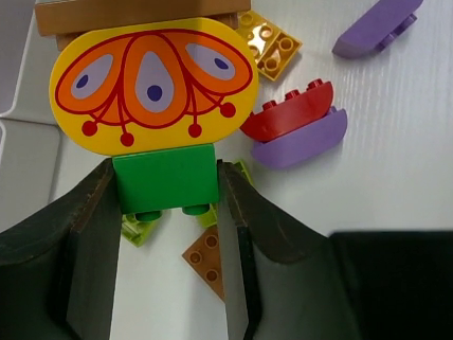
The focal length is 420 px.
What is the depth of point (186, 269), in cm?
29.2
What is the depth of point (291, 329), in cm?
5.5
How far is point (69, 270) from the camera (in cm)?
7.7
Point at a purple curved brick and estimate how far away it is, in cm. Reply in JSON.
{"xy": [391, 17], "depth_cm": 25.2}
